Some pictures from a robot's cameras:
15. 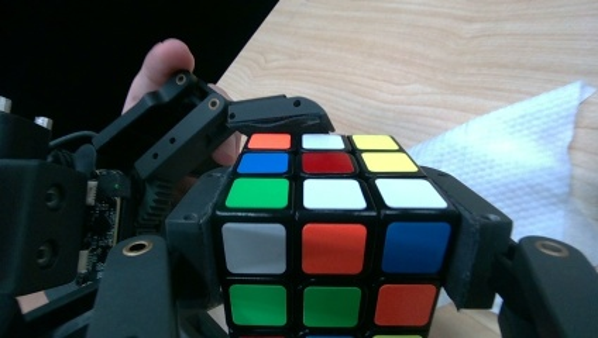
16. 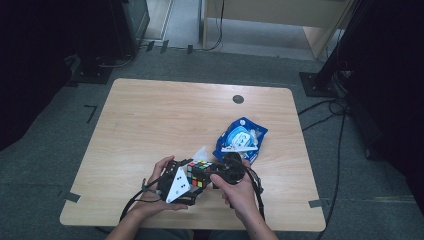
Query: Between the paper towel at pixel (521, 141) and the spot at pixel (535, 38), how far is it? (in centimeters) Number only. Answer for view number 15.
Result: 7.8
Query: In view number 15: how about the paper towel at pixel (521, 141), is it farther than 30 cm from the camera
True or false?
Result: False
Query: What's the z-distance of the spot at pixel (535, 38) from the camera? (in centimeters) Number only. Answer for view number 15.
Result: 19.8
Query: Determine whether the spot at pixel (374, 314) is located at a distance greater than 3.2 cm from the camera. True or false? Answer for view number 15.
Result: True
